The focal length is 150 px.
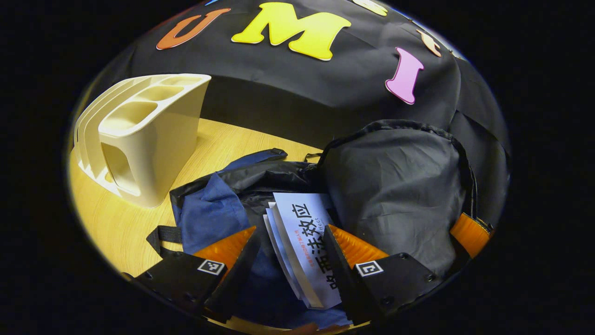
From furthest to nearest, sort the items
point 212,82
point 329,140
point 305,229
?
point 329,140
point 212,82
point 305,229

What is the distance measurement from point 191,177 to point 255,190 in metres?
0.140

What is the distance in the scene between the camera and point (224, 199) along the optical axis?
0.183 m

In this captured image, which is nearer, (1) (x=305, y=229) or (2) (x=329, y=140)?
(1) (x=305, y=229)

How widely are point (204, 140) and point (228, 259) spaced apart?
36.8 cm

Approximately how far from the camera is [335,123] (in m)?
0.487

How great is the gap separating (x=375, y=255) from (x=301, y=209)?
0.104 meters

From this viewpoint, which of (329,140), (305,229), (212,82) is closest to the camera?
(305,229)

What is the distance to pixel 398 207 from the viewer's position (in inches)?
4.72

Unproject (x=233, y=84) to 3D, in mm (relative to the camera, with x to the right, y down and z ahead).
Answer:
(-202, -308, 364)

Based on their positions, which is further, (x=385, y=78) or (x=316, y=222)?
(x=385, y=78)

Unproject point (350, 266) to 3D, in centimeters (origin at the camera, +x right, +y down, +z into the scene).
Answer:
(3.5, 7.1, 7.1)

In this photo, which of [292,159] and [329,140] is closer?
[292,159]

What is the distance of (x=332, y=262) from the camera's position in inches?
3.85

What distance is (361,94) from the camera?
410mm

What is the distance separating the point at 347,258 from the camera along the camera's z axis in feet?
0.269

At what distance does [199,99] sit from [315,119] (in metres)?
0.374

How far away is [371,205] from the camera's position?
0.423 ft

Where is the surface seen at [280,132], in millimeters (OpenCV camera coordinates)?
(-58, -151, 511)

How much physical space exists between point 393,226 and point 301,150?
0.436 metres

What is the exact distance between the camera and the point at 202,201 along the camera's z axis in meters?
0.168

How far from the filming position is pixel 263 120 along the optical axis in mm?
471

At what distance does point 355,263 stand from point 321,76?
511 mm
